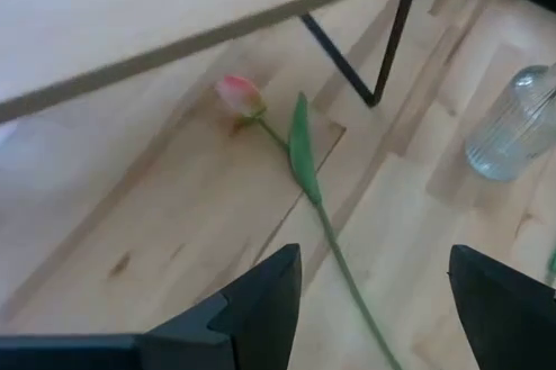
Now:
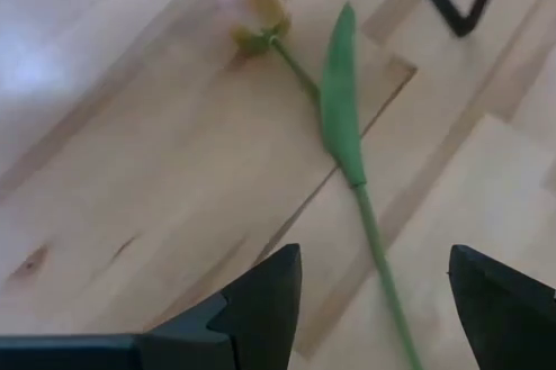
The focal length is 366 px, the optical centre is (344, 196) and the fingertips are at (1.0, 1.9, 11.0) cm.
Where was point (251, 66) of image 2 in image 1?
[243, 133]
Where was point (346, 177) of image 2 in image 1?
[309, 198]
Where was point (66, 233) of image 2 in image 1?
[142, 244]
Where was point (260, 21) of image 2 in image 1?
[249, 109]
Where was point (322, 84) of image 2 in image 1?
[290, 143]
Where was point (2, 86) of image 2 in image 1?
[83, 155]
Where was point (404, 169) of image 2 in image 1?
[343, 190]
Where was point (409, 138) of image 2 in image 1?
[345, 171]
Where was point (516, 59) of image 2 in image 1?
[405, 118]
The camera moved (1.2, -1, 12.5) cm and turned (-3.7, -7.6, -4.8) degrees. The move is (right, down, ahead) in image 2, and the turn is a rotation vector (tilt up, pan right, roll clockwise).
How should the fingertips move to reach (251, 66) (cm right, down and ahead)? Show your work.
Match in image 1: (243, 133)
Lens distortion: small
Corrected for the turn = (243, 133) rotated by (3.7, 7.6, 4.8) degrees = (299, 104)
Disparity in x = 299 - 251 = 48 px
Pixels from centre = 299 - 344 = -45 px
Depth = (focal length * move right - pixels from centre * move ahead) / disparity = (366 * 1.2 - (-45) * 12.5) / 48 = (439.2 - (-562.5)) / 48 = 1001.7 / 48 = 20.9 cm
Right of the camera = (x - centre x) * depth / focal length = (251 - 344) * 20.9 / 366 = -5.3 cm
Down from the camera = (y - centre y) * depth / focal length = (66 - 196) * 20.9 / 366 = -7.4 cm
From the fingertips = (right, down, depth) - fingertips = (-5.3, -7.4, 20.9) - (1.0, 1.9, 11.0) = (-6.3, -9.3, 9.9) cm
Between the fingers? no
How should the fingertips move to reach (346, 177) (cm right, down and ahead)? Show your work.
Match in image 1: (309, 198)
Lens distortion: small
Corrected for the turn = (309, 198) rotated by (3.7, 7.6, 4.8) degrees = (359, 173)
Disparity in x = 359 - 346 = 13 px
Pixels from centre = 359 - 344 = 15 px
Depth = (focal length * move right - pixels from centre * move ahead) / disparity = (366 * 1.2 - 15 * 12.5) / 13 = (439.2 - 187.5) / 13 = 251.7 / 13 = 19.4 cm
Right of the camera = (x - centre x) * depth / focal length = (346 - 344) * 19.4 / 366 = 0.1 cm
Down from the camera = (y - centre y) * depth / focal length = (177 - 196) * 19.4 / 366 = -1.0 cm
From the fingertips = (right, down, depth) - fingertips = (0.1, -1.0, 19.4) - (1.0, 1.9, 11.0) = (-0.9, -2.9, 8.4) cm
Between the fingers? no
